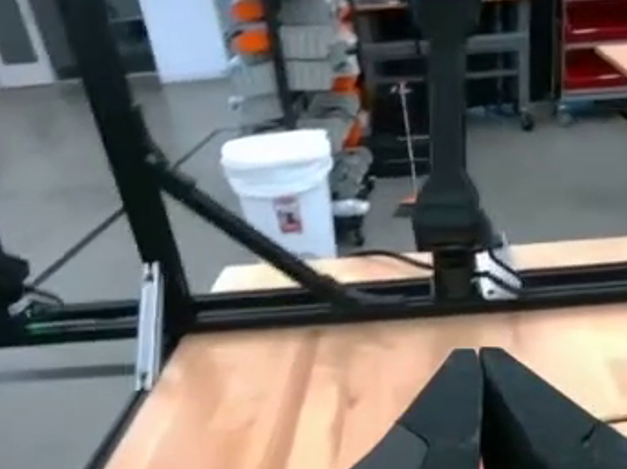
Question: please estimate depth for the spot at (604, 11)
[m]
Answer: Approximately 3.82 m.

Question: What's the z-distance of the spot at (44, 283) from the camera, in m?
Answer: About 2.99 m from the camera.

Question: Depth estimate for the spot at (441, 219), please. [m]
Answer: Depth: 0.68 m.

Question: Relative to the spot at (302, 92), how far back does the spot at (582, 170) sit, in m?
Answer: Something like 0.54 m.

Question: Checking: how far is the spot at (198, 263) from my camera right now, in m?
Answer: The camera is 2.95 m from the spot at (198, 263).

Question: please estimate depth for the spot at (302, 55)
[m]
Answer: Roughly 2.63 m.

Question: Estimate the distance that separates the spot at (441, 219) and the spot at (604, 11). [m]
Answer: Around 3.93 m, point to point.

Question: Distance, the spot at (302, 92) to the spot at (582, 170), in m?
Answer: The distance is about 1.73 m.

